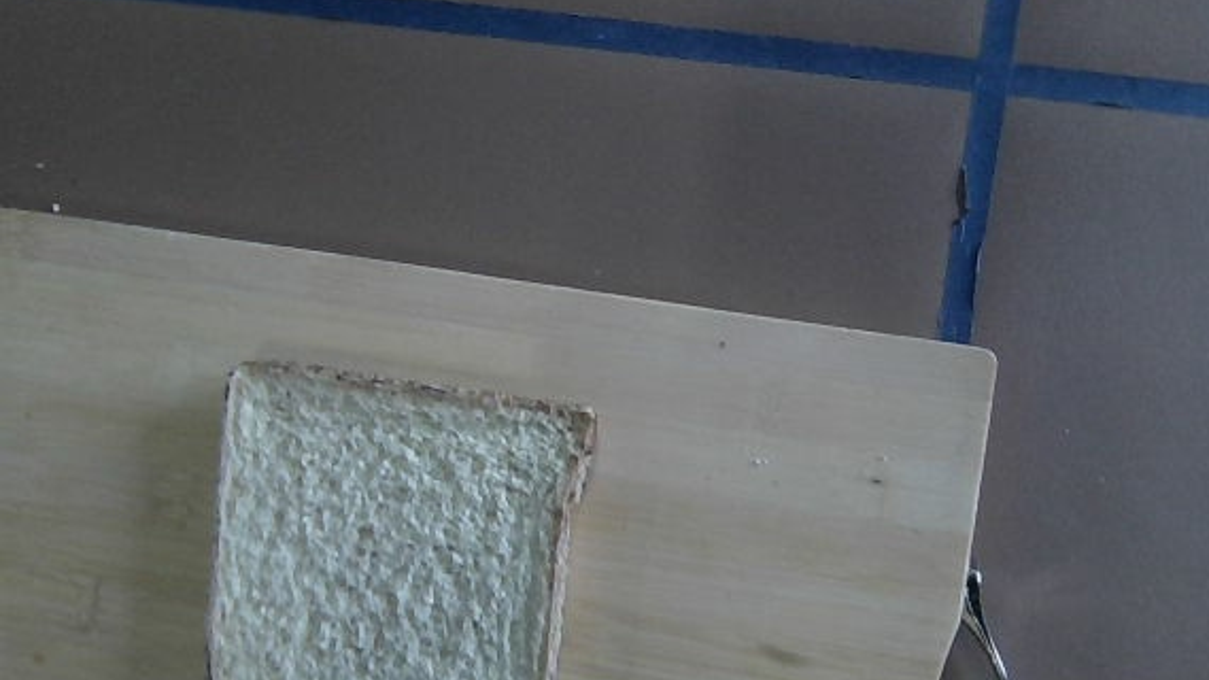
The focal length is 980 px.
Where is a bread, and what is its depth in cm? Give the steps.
Position in the image: (394, 515)
Edges: (213, 591), (558, 641)
Apparent size = √((558 − 213)² + (641 − 591)²) = 349 px
Physical size ≈ 10.6 cm
Distance from the camera = focal length × physical size ÷ apparent size = 980 × 10.6 ÷ 349 = 29.8 cm
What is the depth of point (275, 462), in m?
0.297
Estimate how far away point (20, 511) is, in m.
0.317
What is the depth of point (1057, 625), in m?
0.302
